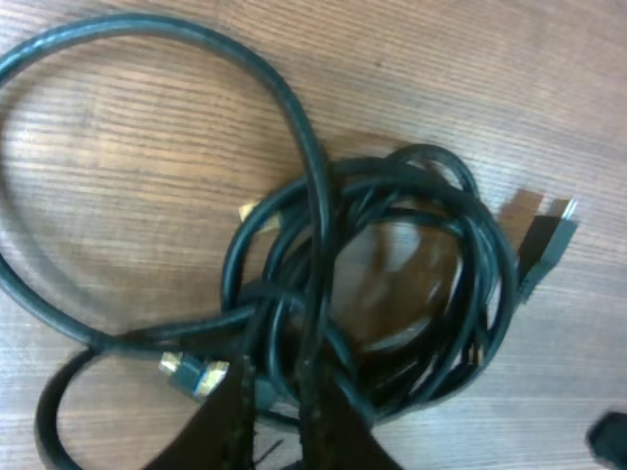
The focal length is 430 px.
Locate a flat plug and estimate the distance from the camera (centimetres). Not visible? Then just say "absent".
(545, 238), 20.1 cm
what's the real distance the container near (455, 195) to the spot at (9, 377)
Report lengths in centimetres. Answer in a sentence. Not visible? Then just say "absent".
absent
